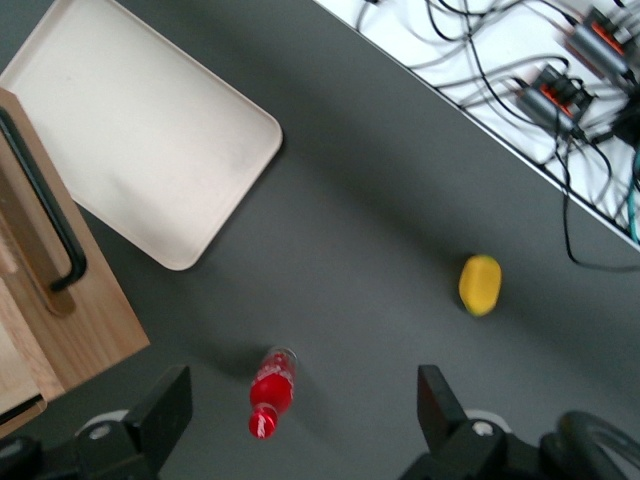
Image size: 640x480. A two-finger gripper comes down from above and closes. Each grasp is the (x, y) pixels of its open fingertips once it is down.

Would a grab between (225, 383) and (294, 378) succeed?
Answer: No

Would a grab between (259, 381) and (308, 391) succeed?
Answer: No

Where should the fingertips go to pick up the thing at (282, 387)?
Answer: [[231, 408], [300, 405]]

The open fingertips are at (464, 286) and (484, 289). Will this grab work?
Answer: No

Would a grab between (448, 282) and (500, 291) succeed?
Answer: Yes

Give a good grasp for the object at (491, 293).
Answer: [[448, 279], [501, 287]]

